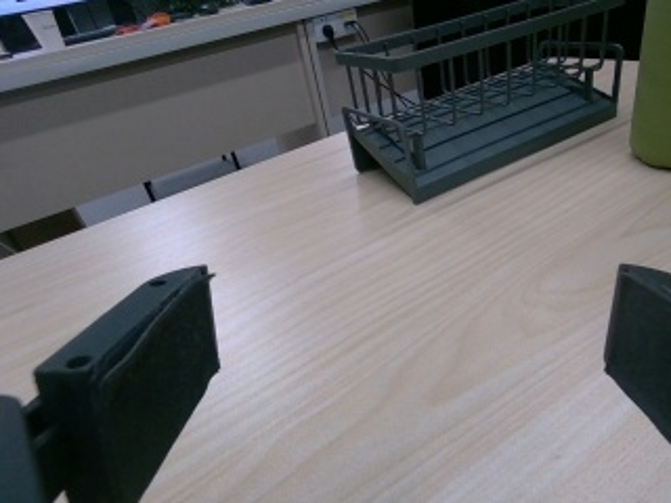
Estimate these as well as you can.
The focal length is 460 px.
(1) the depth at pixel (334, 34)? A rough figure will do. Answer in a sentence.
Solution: It's roughly 162 cm from the lens.
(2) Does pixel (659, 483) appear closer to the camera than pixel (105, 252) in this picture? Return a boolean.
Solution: true
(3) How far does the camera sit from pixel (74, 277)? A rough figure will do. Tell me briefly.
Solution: Roughly 35 cm.
